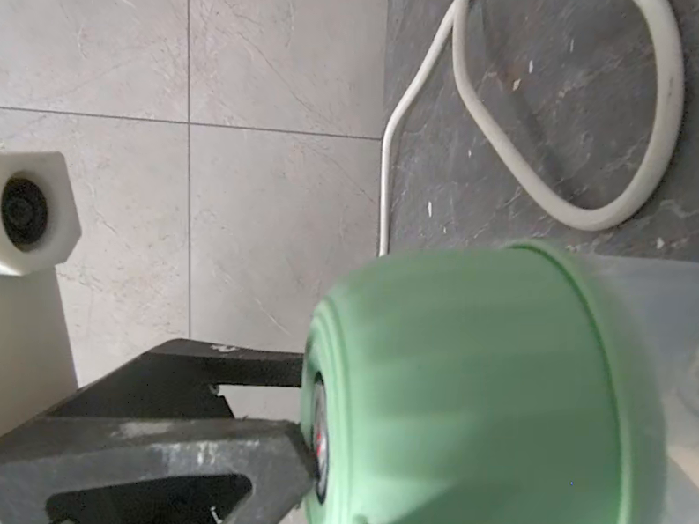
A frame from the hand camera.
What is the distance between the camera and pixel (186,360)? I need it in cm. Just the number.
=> 19.9
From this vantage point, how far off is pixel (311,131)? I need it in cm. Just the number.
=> 62.1
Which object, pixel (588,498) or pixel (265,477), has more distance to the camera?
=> pixel (265,477)
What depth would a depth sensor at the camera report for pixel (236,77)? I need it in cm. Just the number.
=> 60.4
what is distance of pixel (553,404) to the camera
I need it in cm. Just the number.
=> 10.7
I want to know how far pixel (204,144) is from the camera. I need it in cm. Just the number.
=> 60.3
